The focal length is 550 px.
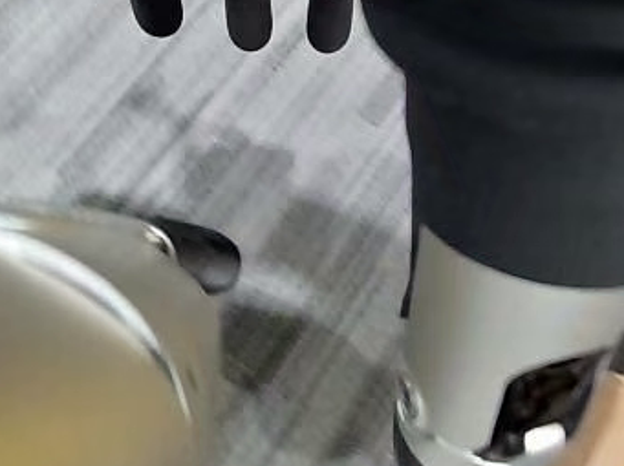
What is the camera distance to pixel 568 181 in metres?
0.071

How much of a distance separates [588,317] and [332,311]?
48.1cm

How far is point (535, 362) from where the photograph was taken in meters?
0.099

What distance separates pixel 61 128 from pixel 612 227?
21.84 inches

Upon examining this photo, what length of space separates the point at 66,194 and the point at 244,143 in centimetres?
17.8

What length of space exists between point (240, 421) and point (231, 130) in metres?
0.285

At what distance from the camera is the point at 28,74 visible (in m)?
0.540

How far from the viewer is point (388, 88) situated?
59.9 centimetres

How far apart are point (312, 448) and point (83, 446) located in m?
0.436

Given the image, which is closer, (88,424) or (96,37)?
(88,424)

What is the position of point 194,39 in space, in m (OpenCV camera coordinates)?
(-0.124, -0.206, 0.569)

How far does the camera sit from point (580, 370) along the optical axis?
0.102 m

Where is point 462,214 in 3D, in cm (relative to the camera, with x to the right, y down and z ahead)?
(2.2, -0.3, 8.2)

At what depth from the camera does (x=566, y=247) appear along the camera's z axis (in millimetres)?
79

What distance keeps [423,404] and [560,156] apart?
0.075 metres

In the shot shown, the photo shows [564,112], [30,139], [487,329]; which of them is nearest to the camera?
[564,112]

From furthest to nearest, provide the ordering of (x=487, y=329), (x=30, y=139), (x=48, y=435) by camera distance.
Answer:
(x=30, y=139), (x=48, y=435), (x=487, y=329)

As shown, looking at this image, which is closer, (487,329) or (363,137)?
(487,329)

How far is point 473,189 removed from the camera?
0.254 feet

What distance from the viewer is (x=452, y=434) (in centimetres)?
12.9

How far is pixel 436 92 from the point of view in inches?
2.73

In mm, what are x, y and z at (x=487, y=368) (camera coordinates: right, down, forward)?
(32, 24, 103)

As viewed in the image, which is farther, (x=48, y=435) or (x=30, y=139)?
(x=30, y=139)
